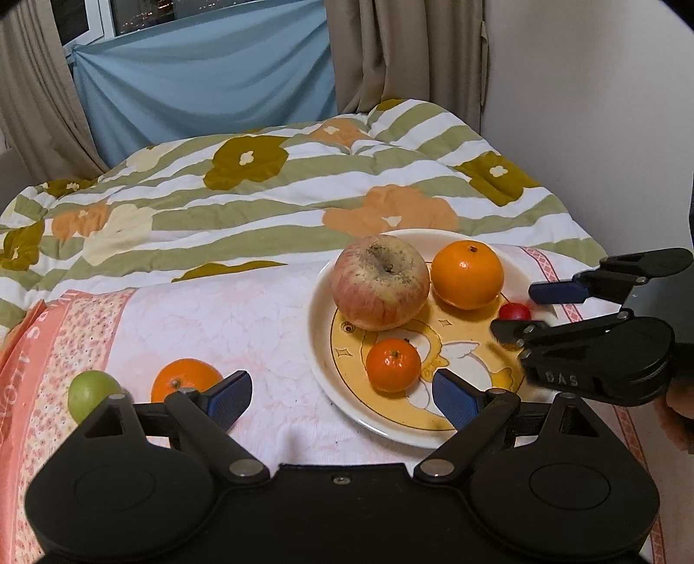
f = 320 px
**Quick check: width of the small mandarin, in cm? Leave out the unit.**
3.7

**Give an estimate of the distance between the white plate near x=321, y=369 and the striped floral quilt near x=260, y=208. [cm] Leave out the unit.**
58.2

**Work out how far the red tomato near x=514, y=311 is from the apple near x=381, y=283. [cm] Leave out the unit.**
11.2

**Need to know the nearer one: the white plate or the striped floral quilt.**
white plate

